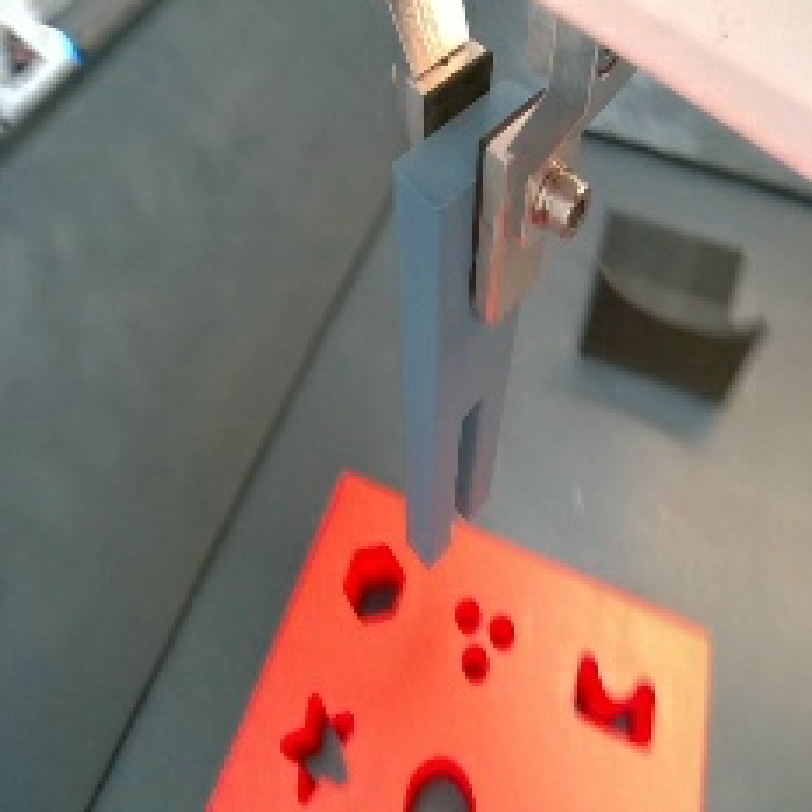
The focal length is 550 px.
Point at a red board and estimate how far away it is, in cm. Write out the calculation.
Location: (505, 673)
Edges: (274, 644), (705, 644)
Size in the image = 705 − 274 = 431 px
Physical size ≈ 24.2 cm
Distance = focal length × physical size ÷ size in the image = 550 × 24.2 ÷ 431 = 30.9 cm
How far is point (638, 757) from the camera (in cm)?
28.0
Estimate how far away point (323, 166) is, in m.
0.490
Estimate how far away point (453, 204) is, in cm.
11.9
